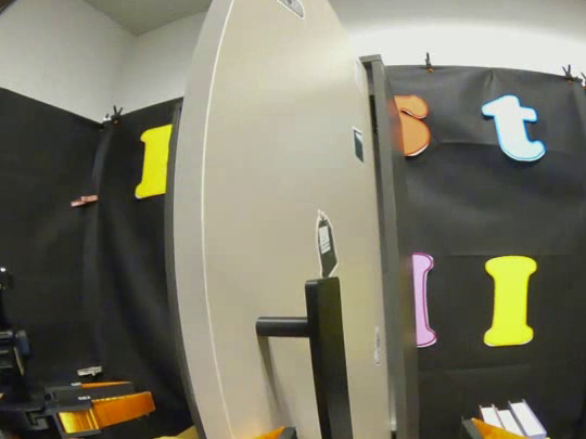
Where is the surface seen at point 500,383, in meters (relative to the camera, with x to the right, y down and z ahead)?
(0.581, 0.524, 0.759)

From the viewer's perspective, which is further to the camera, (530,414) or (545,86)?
(545,86)

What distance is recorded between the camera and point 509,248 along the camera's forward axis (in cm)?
83.6

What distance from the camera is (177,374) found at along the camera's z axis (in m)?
1.003

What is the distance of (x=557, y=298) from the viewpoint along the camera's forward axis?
75.4cm

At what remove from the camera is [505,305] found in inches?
31.76

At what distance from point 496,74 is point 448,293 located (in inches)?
34.04

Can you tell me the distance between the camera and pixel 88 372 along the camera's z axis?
1005 millimetres

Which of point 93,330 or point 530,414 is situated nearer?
point 530,414

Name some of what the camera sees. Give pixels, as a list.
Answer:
- black bar handle (327, 394)

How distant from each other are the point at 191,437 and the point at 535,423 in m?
1.005

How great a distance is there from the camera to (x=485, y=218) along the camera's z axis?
87.5 centimetres

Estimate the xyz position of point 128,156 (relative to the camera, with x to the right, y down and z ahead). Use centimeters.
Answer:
(-66.2, -30.1, 126.7)

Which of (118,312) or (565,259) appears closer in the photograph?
(565,259)

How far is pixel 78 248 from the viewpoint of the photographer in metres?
1.164

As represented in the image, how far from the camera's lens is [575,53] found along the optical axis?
87.8 centimetres

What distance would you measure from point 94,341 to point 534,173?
1.649 metres

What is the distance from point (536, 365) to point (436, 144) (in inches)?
31.95
